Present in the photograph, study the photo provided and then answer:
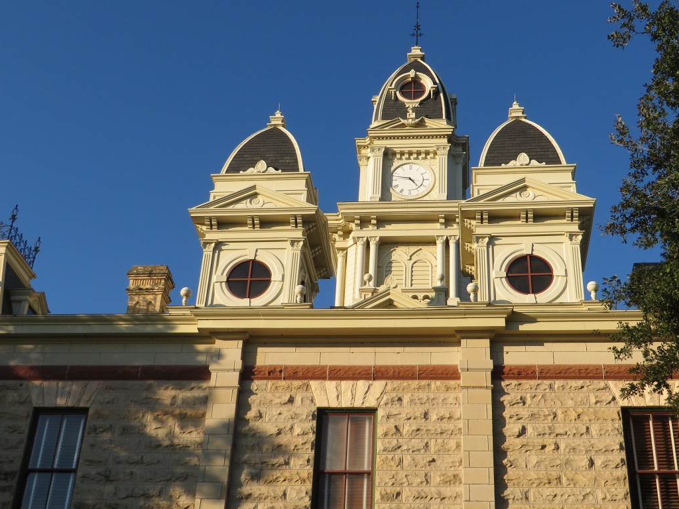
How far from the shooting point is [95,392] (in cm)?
1838

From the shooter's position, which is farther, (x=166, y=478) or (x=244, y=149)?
(x=244, y=149)

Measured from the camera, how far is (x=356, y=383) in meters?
18.0

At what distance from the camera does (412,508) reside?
1652 cm

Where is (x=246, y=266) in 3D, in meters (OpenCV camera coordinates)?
(-2.80, 0.37, 30.31)

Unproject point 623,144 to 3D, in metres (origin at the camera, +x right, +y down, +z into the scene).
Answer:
(4.95, -1.91, 17.29)

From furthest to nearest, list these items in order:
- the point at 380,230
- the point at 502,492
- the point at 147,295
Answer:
1. the point at 380,230
2. the point at 147,295
3. the point at 502,492

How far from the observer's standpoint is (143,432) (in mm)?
17796

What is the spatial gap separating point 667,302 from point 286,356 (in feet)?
22.7

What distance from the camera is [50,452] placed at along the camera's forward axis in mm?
17838

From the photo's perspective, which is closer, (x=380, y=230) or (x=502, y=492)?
(x=502, y=492)

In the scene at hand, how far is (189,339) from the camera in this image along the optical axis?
18.8m

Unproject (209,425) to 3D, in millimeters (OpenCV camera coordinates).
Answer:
(-2274, 3009, 17594)

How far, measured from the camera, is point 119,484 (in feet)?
56.6

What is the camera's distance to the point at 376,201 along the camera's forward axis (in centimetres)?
3385

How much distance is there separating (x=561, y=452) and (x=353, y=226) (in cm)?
1807

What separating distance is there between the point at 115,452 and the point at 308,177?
1632 cm

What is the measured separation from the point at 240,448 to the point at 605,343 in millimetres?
6820

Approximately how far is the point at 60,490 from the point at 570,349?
936 cm

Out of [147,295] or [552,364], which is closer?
[552,364]

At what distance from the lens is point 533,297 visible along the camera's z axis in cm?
2767

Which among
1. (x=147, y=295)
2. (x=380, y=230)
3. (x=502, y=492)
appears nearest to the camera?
(x=502, y=492)

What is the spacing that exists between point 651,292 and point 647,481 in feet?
11.1
